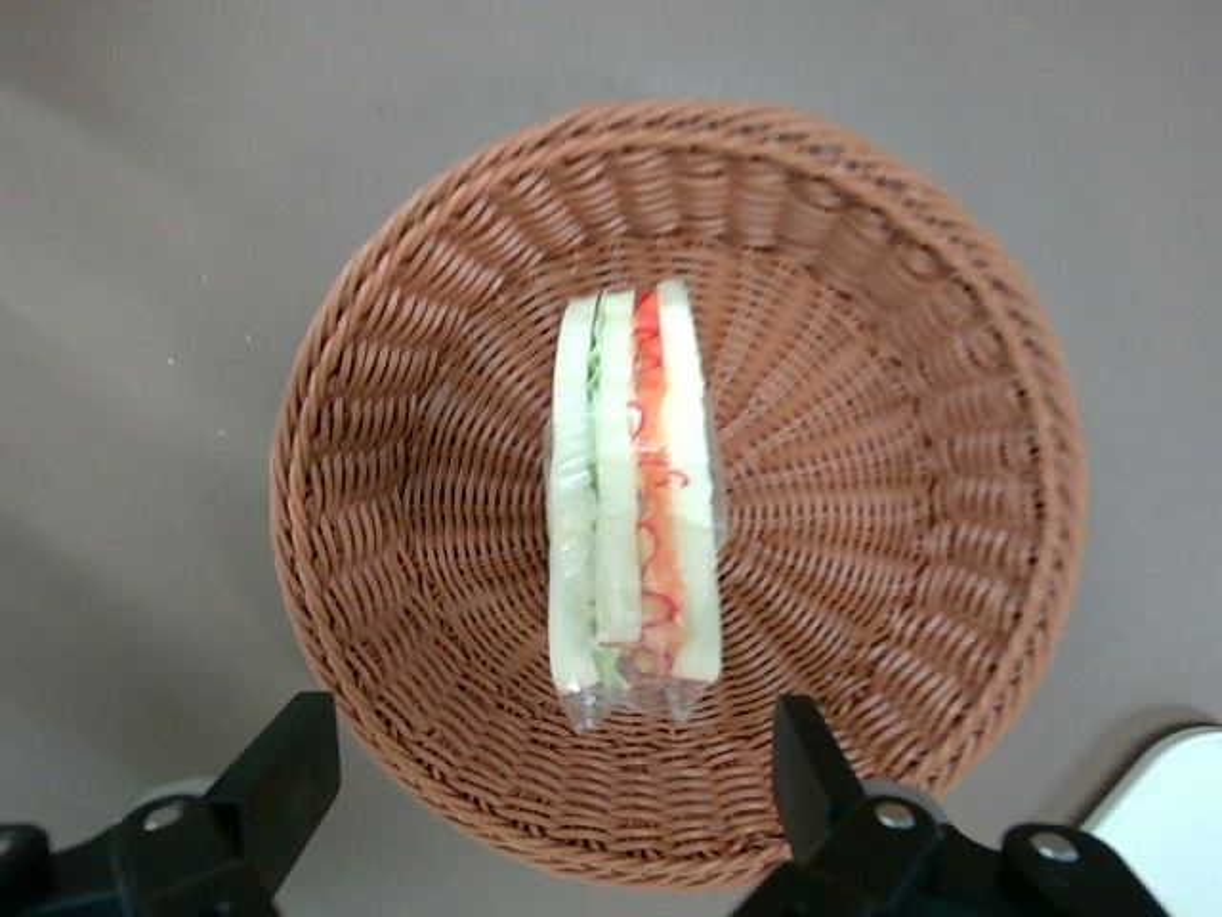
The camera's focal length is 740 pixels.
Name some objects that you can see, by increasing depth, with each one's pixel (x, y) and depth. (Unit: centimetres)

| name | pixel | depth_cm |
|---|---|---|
| wrapped sandwich | [632, 539] | 20.6 |
| brown wicker basket | [898, 425] | 29.9 |
| white plastic object | [1163, 818] | 33.6 |

